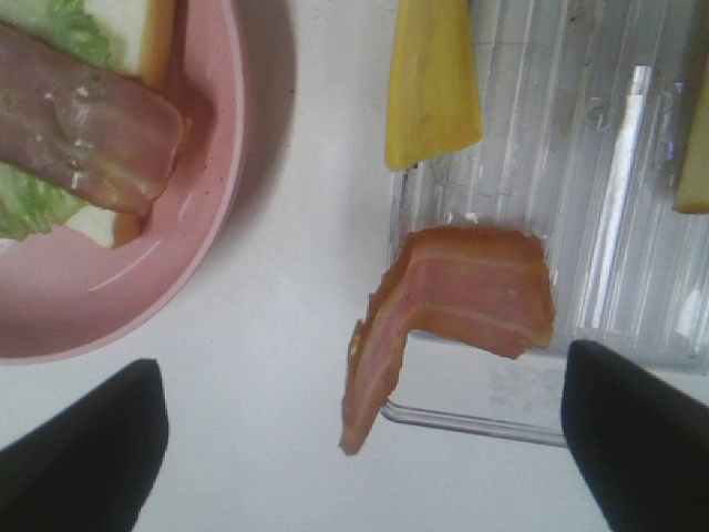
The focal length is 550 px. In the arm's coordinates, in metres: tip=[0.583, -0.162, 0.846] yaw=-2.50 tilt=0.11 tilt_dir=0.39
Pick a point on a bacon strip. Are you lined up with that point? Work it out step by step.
Bacon strip: at (465, 295)
Going straight down, the gripper lands at: (360, 352)
Gap right in the picture ~ 0.035 m
Gap up in the picture ~ -0.017 m, after correcting for the viewing angle (in raw pixels, the point is above the landing spot)
Picture right, in the arm's axes = (cos(yaw), sin(yaw)) = (cos(-2.50), sin(-2.50)) = (-0.801, -0.598)
Picture up, in the arm's axes = (-sin(yaw), cos(yaw)) = (0.598, -0.801)
Move = gap right * picture right + gap up * picture up = 0.035 * (-0.801, -0.598) + (-0.017) * (0.598, -0.801) = (-0.038, -0.007) m
Goal = tip + move = (0.583, -0.162) + (-0.038, -0.007) = (0.545, -0.169) m
Distance to move = sqrt((-0.038)**2 + (-0.007)**2) = 0.039 m
Lined up (within 0.02 m)? 0.039 >= 0.02, so no
